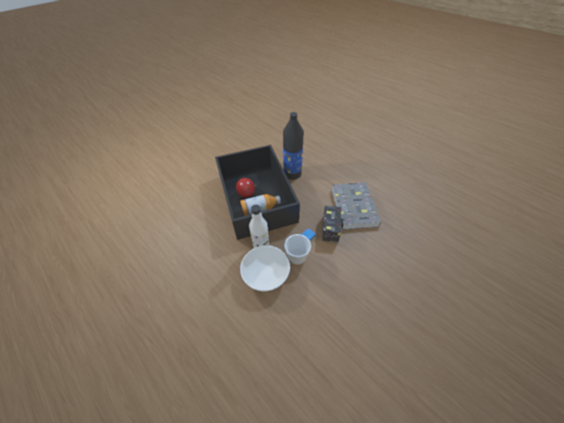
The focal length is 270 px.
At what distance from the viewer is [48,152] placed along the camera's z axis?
55.56 inches

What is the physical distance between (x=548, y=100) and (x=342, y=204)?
64.67 inches

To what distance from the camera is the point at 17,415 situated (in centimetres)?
70.7

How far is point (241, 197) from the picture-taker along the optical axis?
1.18 m

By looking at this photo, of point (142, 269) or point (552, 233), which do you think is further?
point (552, 233)

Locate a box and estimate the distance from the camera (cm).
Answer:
(331, 224), 99.2 cm

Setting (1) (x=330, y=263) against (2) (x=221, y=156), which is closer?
(1) (x=330, y=263)

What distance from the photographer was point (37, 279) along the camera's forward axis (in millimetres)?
952

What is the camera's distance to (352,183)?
1.18 m

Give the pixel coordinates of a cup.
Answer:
(297,248)

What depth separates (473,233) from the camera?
1.04 metres

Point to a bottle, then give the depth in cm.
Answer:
(262, 201), 107.7 cm

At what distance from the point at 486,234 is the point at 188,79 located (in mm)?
2003

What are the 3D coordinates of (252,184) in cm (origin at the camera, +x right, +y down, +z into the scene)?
(-12.6, -11.5, 113.7)

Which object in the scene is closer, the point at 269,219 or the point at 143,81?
the point at 269,219

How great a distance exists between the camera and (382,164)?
4.279 ft

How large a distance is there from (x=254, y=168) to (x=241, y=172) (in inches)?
2.59

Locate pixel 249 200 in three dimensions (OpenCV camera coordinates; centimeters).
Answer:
(-13.0, -4.5, 107.8)

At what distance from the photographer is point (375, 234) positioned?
1.05 meters

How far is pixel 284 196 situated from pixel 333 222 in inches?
11.07
